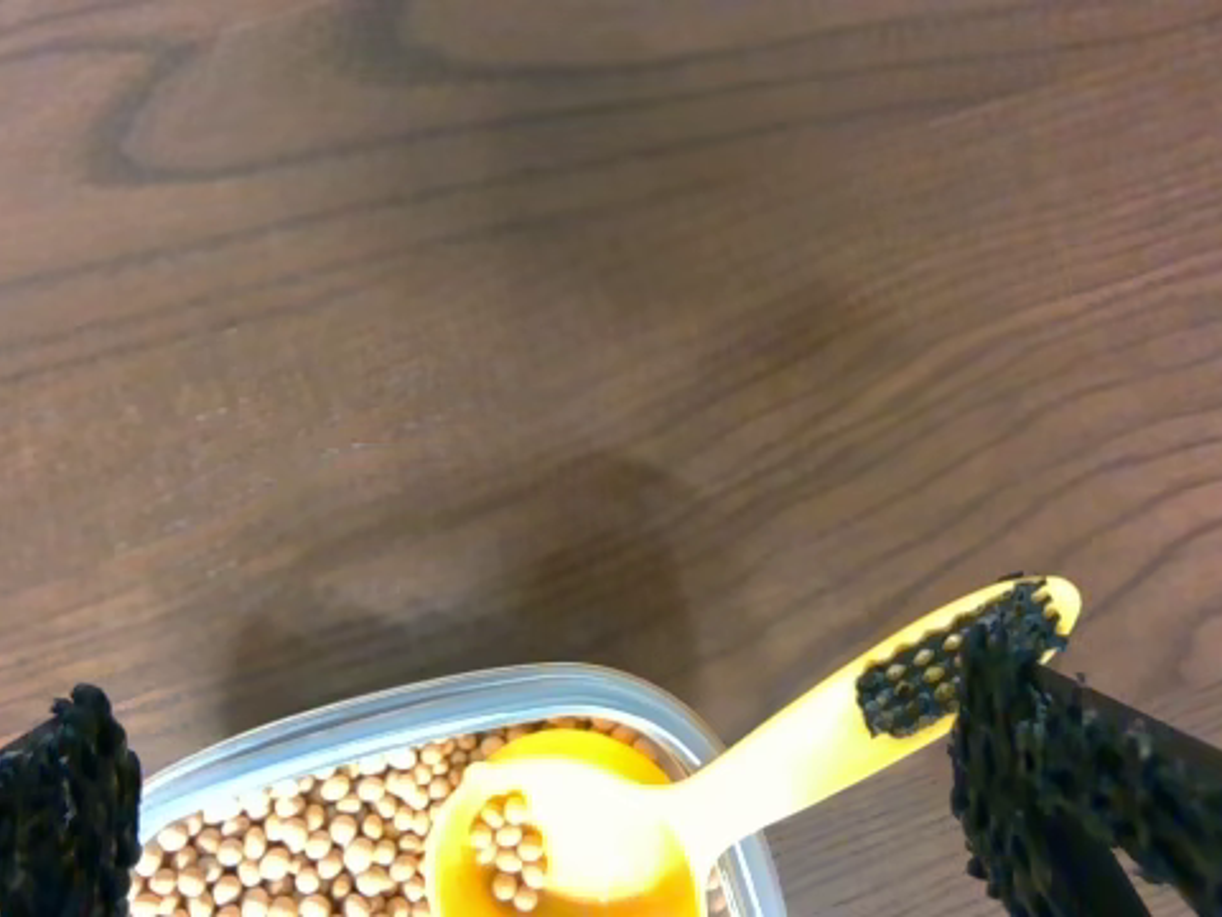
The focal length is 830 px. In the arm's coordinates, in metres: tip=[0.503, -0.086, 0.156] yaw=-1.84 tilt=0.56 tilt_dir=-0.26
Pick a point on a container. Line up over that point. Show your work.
Container: at (474, 701)
Spot straight below the gripper: (518, 665)
Gap right in the image ≈ -0.009 m
Gap up in the image ≈ -0.008 m
Image right, in the arm's axes = (cos(yaw), sin(yaw)) = (cos(-1.84), sin(-1.84)) = (-0.266, -0.964)
Image up, in the arm's axes = (-sin(yaw), cos(yaw)) = (0.964, -0.266)
Move = gap right × image right + gap up × image up = -0.009 × (-0.266, -0.964) + (-0.008) × (0.964, -0.266) = (-0.005, 0.011) m
Goal = tip + move = (0.503, -0.086) + (-0.005, 0.011) = (0.498, -0.075) m
Distance to move = √((-0.005)² + 0.011²) = 0.012 m
Lined up before moving (within 0.02 m)? 0.012 < 0.02, so yes
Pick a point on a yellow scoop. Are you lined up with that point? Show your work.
Yellow scoop: at (637, 829)
Spot straight below the gripper: (518, 665)
Gap right in the image ≈ 0.026 m
Gap up in the image ≈ -0.034 m
Image right, in the arm's axes = (cos(yaw), sin(yaw)) = (cos(-1.84), sin(-1.84)) = (-0.266, -0.964)
Image up, in the arm's axes = (-sin(yaw), cos(yaw)) = (0.964, -0.266)
Move = gap right × image right + gap up × image up = 0.026 × (-0.266, -0.964) + (-0.034) × (0.964, -0.266) = (-0.040, -0.016) m
Goal = tip + move = (0.503, -0.086) + (-0.040, -0.016) = (0.463, -0.102) m
Distance to move = √((-0.040)² + (-0.016)²) = 0.043 m
Lined up (within 0.02 m)? 0.043 ≥ 0.02, so no
